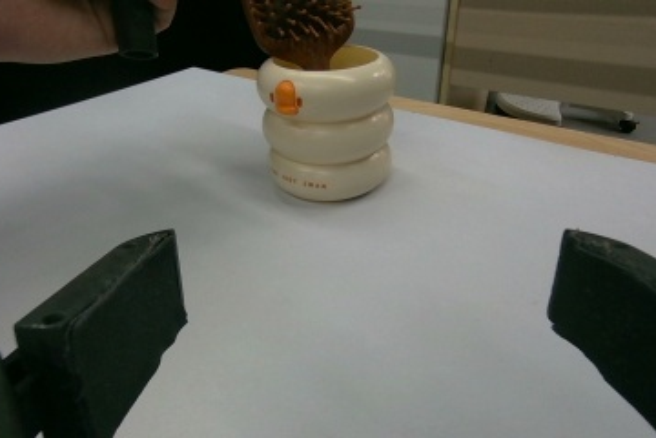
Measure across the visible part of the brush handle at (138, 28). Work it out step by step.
Actual size ≈ 2.3 cm
Edges: (115, 31), (153, 27)
Apparent size = √((153 - 115)² + (31 - 27)²) = 38 px
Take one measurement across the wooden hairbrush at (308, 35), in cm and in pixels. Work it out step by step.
Actual size ≈ 6.9 cm
Edges: (254, 35), (348, 35)
Apparent size = 348 - 254 = 94 px
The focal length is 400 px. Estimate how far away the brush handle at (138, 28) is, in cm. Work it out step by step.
Distance from the camera = focal length · actual size / apparent size = 400 · 2.3 / 38 = 24.2 cm
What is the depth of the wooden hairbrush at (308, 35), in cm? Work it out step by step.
Distance from the camera = focal length · actual size / apparent size = 400 · 6.9 / 94 = 29.4 cm
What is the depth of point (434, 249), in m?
0.262
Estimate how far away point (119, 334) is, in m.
0.065
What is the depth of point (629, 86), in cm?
115.9
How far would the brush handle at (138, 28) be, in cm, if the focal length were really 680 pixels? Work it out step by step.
Distance from the camera = focal length · actual size / apparent size = 680 · 2.3 / 38 = 41.2 cm
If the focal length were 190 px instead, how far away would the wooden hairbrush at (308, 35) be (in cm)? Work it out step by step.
Distance from the camera = focal length · actual size / apparent size = 190 · 6.9 / 94 = 13.9 cm
